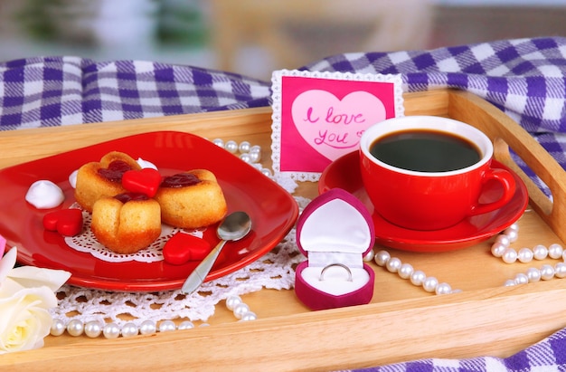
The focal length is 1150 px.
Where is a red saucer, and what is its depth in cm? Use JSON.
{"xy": [427, 238], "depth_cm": 83.9}
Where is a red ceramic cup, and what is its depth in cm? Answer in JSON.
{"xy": [429, 185], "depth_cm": 81.8}
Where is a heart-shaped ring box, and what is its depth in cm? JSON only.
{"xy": [334, 252], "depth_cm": 80.0}
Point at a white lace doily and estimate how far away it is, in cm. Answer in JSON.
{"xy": [177, 301], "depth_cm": 78.6}
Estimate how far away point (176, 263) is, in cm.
80.5
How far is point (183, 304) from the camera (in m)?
0.784
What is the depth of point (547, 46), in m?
1.264
